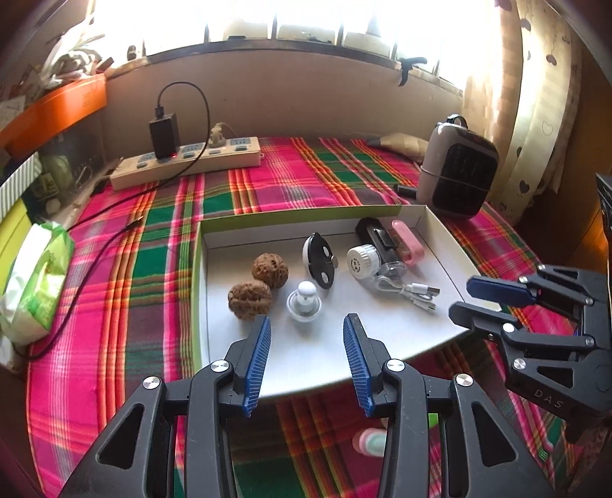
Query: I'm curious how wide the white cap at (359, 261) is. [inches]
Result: About 1.2 inches.
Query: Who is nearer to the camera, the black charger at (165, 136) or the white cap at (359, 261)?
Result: The white cap.
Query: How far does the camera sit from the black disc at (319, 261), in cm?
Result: About 18.1 centimetres.
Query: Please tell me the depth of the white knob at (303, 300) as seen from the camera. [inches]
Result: About 6.3 inches.
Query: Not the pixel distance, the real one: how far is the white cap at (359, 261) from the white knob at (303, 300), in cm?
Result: About 6.0 centimetres.
